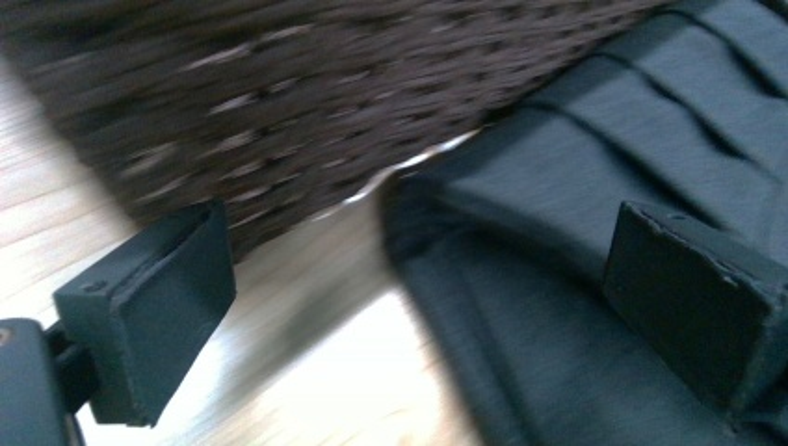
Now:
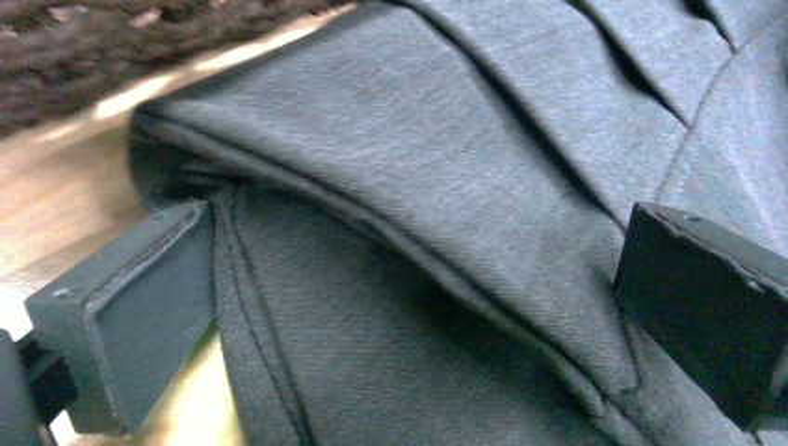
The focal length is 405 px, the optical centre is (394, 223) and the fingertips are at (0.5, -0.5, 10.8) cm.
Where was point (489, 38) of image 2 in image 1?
[614, 125]
